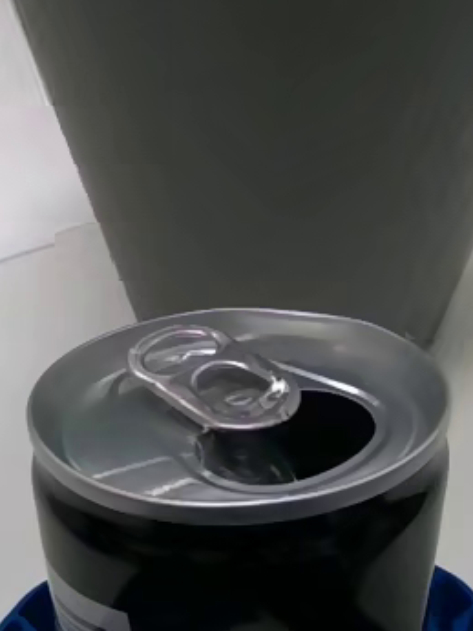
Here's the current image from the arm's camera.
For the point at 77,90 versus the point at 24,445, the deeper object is the point at 24,445.
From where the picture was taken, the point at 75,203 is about 41 cm away.
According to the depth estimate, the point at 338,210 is 22 cm from the camera.
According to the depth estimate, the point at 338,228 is 23 cm from the camera.
